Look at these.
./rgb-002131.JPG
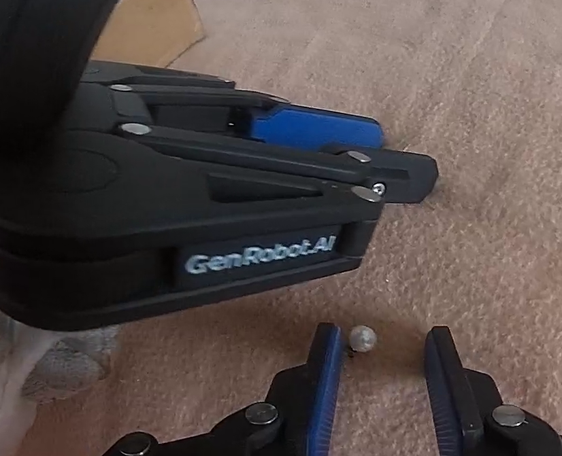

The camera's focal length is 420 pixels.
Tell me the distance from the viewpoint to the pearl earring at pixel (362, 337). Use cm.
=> 12.5 cm, roughly.
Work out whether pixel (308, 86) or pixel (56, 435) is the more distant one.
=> The farther one is pixel (308, 86).
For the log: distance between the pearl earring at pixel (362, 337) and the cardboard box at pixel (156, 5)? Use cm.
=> That's roughly 23.4 cm.
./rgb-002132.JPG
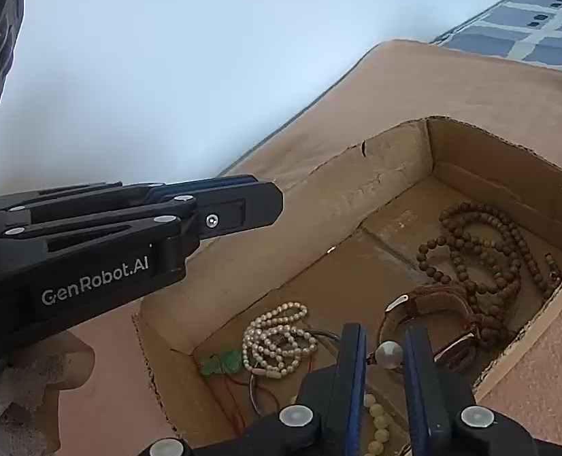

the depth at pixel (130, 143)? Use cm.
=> 39.4 cm, roughly.
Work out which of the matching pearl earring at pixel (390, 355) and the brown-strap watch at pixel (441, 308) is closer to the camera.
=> The matching pearl earring is closer to the camera.
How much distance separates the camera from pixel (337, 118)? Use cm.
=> 45.9 cm from the camera.
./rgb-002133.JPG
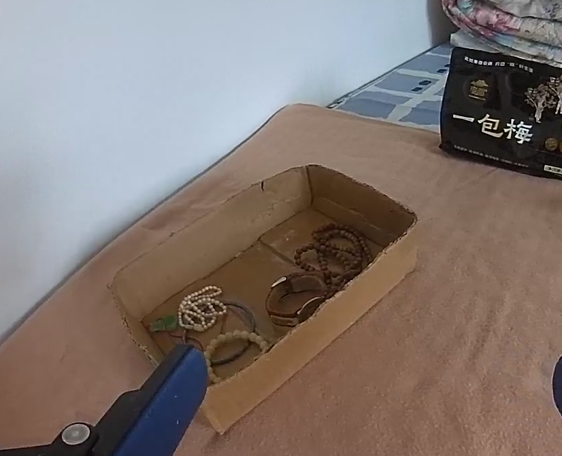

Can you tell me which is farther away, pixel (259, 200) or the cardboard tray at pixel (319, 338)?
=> It would be pixel (259, 200).
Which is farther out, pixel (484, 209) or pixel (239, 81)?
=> My answer is pixel (239, 81).
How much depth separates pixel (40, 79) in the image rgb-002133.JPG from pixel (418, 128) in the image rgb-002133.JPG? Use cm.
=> by 21.6 cm
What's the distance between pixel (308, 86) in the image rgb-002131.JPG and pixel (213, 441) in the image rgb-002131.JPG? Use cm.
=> My estimate is 17.6 cm.
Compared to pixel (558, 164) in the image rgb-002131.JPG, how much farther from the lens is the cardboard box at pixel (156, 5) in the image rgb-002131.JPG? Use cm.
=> 9.9 cm behind.
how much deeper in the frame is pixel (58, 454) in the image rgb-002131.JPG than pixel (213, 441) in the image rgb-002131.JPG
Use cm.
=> The gap is 7.3 cm.
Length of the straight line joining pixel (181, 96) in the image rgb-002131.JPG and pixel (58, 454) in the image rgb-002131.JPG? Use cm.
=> Best guess: 15.5 cm.
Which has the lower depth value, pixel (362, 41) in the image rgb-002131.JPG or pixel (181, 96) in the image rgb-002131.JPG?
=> Looks like pixel (181, 96) in the image rgb-002131.JPG.
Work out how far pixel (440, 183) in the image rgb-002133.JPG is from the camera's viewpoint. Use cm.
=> About 50.6 cm from the camera.
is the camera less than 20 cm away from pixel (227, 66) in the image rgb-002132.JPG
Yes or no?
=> no
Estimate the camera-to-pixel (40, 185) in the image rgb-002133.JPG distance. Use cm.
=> 45.5 cm, roughly.
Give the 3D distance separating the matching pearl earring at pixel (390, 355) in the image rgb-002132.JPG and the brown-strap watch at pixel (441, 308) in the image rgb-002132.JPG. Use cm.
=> Roughly 14.0 cm.
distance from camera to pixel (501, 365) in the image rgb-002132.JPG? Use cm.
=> The camera is 16.5 cm from pixel (501, 365) in the image rgb-002132.JPG.
